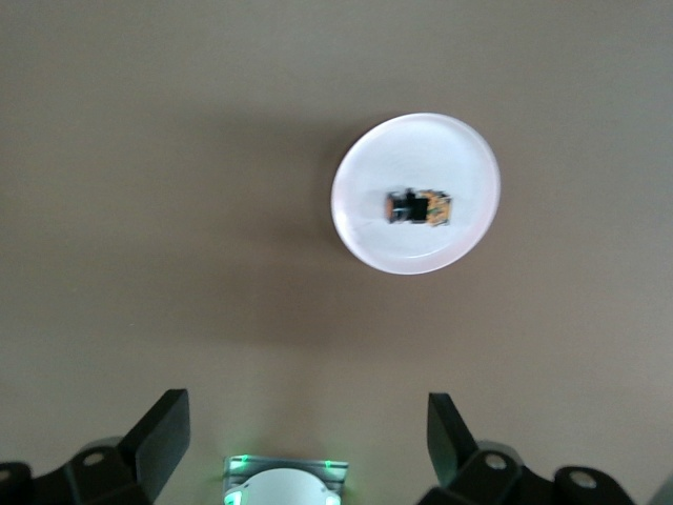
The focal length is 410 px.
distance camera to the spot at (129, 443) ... 4.5 inches
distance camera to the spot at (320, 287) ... 20.2 inches
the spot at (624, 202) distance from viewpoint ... 19.2 inches
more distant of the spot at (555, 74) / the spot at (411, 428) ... the spot at (411, 428)
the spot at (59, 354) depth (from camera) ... 21.0 inches
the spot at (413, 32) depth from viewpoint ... 15.6 inches
